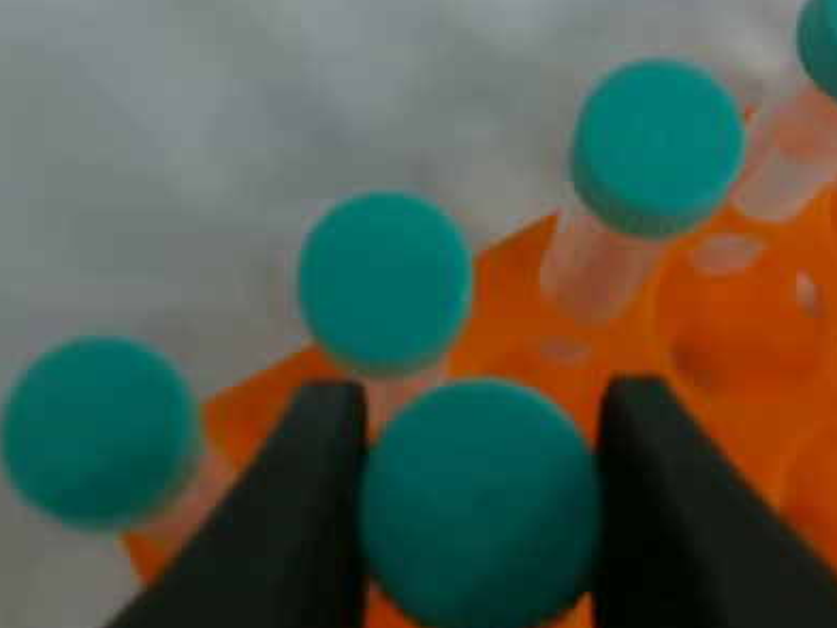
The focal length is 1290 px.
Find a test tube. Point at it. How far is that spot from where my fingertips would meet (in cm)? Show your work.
Where the fingertips would meet: pixel (485, 469), depth ~ 12.4 cm
Test tube: pixel (481, 513), depth ~ 10.8 cm
Ahead = object depth - fingertip depth = 10.8 - 12.4 = -1.6 cm
Right of the fingertips ~ -0.1 cm
Down from the fingertips ~ 0.0 cm
Total distance = sqrt(ahead**2 + right**2 + down**2) = sqrt((-1.6)**2 + (-0.1)**2 + 0.0**2) = 1.6 cm
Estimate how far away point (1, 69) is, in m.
0.267
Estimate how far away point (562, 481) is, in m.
0.110
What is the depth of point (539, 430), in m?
0.112
